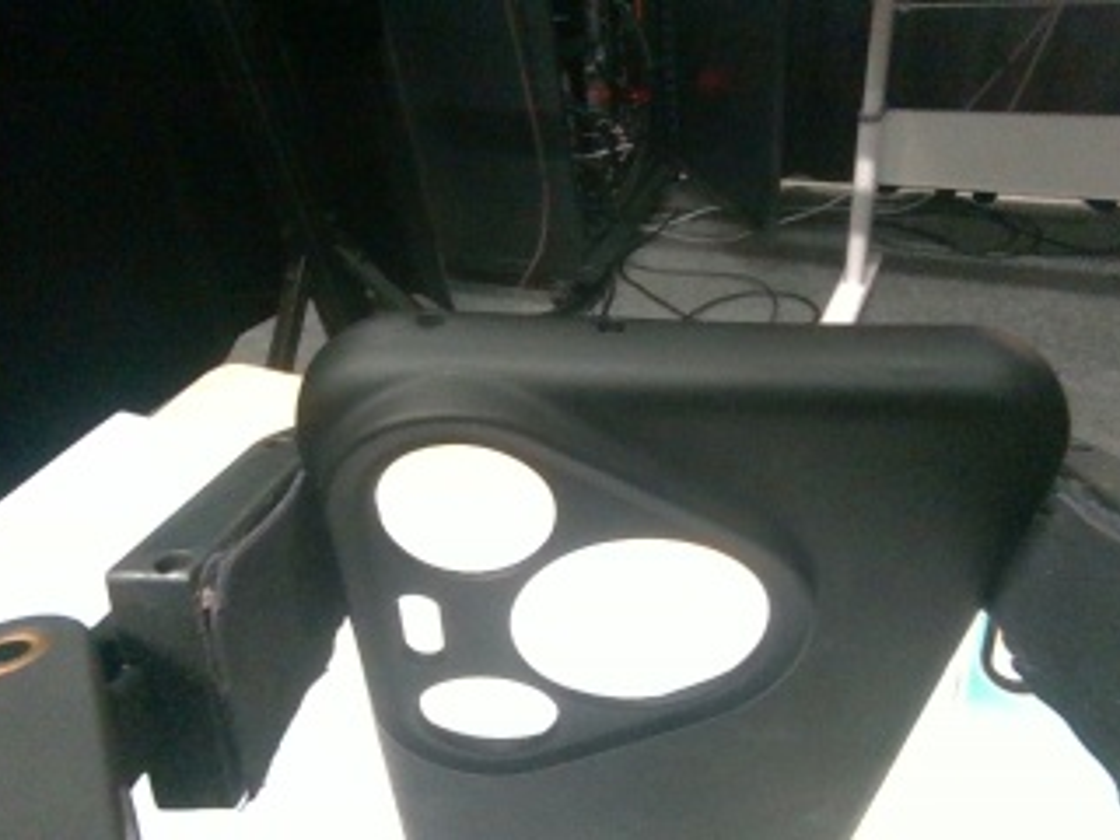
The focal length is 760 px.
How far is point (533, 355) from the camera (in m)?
0.07
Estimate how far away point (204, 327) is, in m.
1.42
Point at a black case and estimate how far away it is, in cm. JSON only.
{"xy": [845, 453], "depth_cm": 7.4}
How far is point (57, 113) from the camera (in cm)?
109.5
